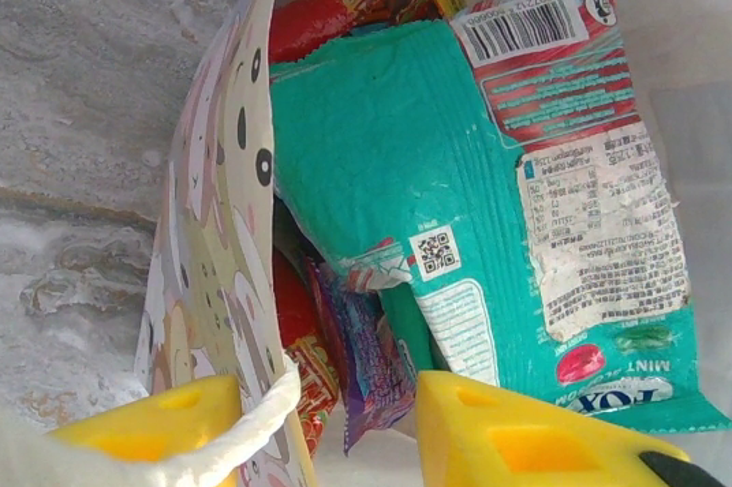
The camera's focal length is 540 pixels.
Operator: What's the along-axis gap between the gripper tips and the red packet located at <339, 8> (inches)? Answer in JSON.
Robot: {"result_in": 4.7}
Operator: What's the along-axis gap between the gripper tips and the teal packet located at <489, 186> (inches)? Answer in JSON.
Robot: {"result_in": 2.5}
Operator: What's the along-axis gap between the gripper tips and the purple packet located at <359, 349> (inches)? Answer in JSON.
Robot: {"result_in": 3.1}
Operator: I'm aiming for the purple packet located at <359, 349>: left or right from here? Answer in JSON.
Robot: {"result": "right"}
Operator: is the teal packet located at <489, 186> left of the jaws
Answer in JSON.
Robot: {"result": false}
